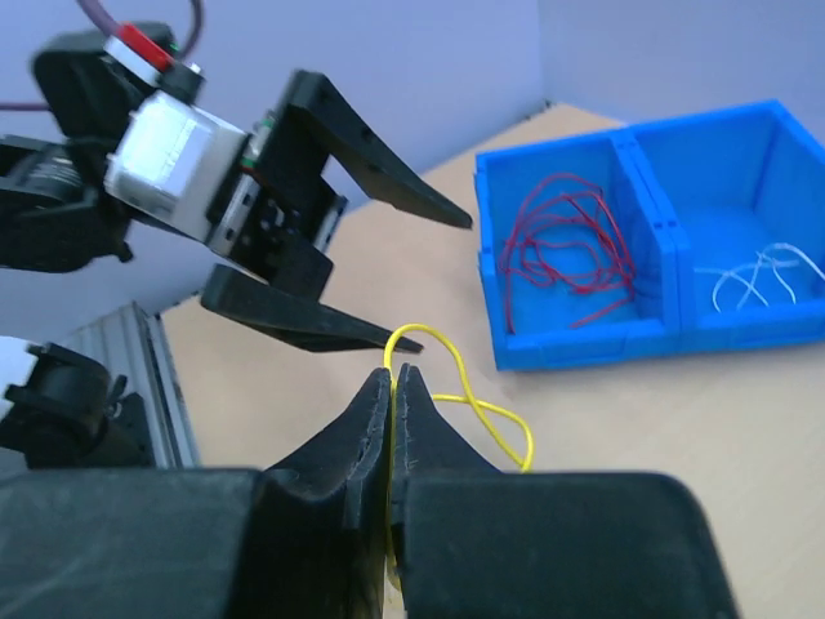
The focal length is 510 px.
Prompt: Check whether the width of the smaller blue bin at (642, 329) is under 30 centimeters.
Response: Yes

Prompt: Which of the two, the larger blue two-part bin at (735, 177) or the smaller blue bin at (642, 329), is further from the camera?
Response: the larger blue two-part bin

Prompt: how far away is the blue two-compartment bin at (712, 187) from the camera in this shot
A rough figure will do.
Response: The depth is 55 centimeters.

